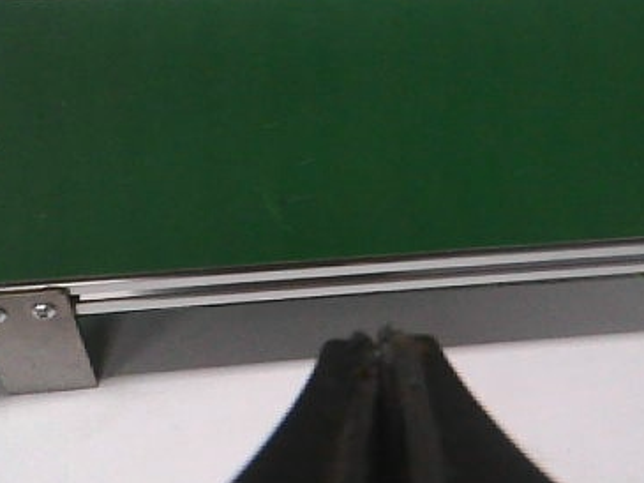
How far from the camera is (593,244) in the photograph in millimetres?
313

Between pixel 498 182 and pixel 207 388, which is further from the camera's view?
pixel 207 388

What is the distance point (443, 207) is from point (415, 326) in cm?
7.1

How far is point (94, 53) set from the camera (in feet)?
1.193

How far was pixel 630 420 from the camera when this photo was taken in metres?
0.346

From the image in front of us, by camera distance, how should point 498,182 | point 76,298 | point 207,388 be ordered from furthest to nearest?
point 207,388
point 498,182
point 76,298

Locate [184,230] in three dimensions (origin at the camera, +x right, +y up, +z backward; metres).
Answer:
(-0.049, 0.004, -0.311)

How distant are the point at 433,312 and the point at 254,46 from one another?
13.8 centimetres

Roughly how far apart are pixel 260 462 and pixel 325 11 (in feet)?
1.059

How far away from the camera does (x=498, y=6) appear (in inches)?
15.32

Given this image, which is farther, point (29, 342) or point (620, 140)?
point (620, 140)

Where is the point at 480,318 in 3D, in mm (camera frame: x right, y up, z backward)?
(69, -33, -374)

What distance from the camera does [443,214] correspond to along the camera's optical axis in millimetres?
318

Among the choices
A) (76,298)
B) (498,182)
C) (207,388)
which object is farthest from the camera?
(207,388)

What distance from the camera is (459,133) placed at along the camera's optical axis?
343 millimetres

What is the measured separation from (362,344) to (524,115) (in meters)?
0.254

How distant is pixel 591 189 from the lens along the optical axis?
1.071 feet

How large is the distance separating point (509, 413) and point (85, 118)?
20.4cm

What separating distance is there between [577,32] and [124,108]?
20.1cm

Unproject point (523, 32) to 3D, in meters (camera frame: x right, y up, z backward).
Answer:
(0.090, 0.094, -0.379)

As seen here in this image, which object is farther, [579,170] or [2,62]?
[2,62]

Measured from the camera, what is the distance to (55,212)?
31.5cm

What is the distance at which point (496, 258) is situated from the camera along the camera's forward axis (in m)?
0.311
